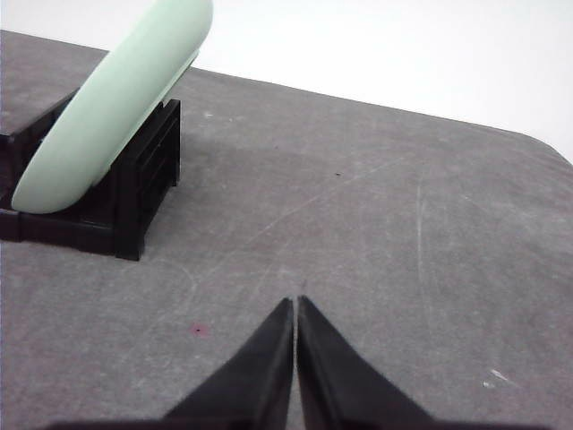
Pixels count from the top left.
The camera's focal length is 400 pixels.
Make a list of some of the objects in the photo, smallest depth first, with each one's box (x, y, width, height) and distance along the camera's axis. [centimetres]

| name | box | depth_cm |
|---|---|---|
| light green plate | [12, 0, 201, 213] | 20.4 |
| black rack | [0, 91, 181, 170] | 27.4 |

